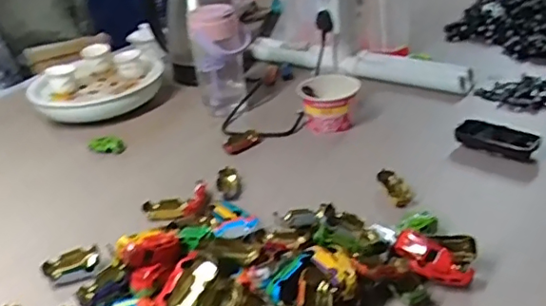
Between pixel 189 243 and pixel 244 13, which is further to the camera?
pixel 244 13

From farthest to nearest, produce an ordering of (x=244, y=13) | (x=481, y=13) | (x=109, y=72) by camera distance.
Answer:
(x=244, y=13) > (x=109, y=72) > (x=481, y=13)

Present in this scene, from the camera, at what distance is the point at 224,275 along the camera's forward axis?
576 mm

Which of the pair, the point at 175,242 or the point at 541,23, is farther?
the point at 541,23

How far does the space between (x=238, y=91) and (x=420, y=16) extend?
373 millimetres

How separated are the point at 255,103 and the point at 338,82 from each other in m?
0.207

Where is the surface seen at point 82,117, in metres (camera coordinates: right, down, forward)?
(-0.343, -0.064, 1.002)

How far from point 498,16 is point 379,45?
227mm

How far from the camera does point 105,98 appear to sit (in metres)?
1.022

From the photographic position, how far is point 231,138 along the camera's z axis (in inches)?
35.04

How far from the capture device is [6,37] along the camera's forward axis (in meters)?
2.403

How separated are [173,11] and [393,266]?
2.427 ft

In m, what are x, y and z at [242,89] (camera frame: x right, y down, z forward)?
(-0.056, -0.114, 1.007)

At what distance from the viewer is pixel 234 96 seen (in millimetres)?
1020

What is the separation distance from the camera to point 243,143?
2.889 ft

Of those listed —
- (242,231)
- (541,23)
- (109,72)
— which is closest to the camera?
(242,231)

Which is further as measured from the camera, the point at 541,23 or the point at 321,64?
the point at 321,64

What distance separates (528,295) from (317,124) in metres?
0.428

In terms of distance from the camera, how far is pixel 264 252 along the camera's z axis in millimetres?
629

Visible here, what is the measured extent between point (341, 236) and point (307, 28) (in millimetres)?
643

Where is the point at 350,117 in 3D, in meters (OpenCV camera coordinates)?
(0.119, -0.055, 0.858)

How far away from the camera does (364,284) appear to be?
0.553 meters

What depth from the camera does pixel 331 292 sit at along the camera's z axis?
0.531 metres
